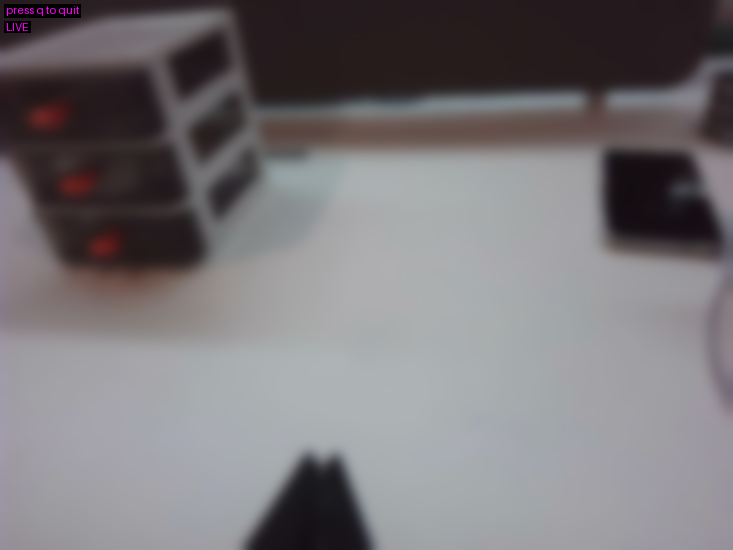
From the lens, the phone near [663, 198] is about 41.5 cm away.
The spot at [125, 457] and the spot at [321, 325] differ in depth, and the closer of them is the spot at [125, 457].
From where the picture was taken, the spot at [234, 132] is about 46.5 cm away.
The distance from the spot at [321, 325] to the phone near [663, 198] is 29.0 cm.
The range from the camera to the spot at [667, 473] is 23.6 cm.
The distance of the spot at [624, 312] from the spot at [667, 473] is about 11.4 cm.
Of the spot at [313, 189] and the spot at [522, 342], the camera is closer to the spot at [522, 342].
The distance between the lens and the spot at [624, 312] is 32.6 cm.
